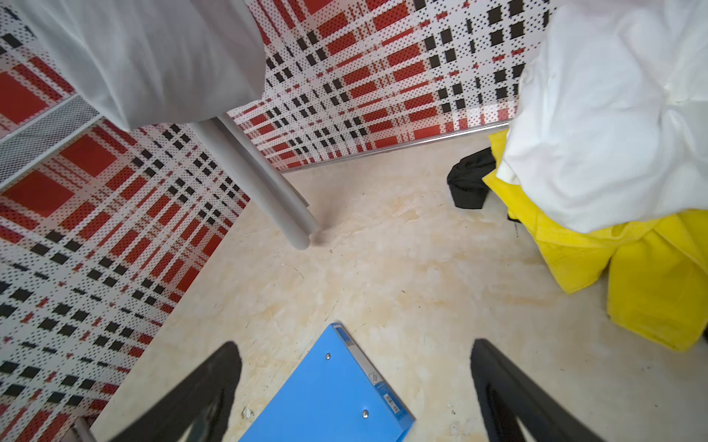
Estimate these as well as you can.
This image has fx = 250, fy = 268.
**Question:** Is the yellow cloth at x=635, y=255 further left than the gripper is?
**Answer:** no

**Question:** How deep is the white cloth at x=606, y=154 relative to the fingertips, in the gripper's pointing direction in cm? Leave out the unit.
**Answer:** 14.3

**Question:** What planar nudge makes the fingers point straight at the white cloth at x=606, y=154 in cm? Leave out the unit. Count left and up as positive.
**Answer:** -21.1, +3.8

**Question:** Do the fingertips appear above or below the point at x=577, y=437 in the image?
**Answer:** above

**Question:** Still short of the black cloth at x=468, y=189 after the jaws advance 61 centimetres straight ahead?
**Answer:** no

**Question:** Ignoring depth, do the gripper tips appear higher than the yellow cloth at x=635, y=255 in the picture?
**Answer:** no

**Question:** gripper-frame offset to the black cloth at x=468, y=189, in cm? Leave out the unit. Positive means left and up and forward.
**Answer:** -18.0, -5.5, +30.8

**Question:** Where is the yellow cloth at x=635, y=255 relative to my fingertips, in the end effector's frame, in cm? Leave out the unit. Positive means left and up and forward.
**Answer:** -27.6, -5.4, +13.6

